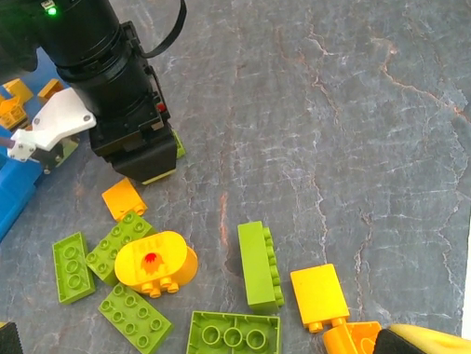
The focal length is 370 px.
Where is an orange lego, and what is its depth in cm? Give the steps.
Location: (156, 264)
Endpoints: (117, 277), (196, 254)
Span in pixels = √((196 − 117)² + (277 − 254)²) = 82 px
Real span ≈ 6.6 cm
Distance = focal length × real span ÷ span in pixels = 370 × 6.6 ÷ 82 = 29.8 cm
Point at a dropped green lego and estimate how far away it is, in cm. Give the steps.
Location: (132, 227)
Endpoints: (97, 275), (146, 222)
Span in pixels = √((146 − 97)² + (275 − 222)²) = 72 px
Real span ≈ 6.2 cm
Distance = focal length × real span ÷ span in pixels = 370 × 6.2 ÷ 72 = 31.9 cm
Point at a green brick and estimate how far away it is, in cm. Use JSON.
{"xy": [76, 285], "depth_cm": 32.7}
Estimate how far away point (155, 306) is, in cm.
30.7
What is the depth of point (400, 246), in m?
0.27
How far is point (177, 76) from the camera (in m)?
0.46
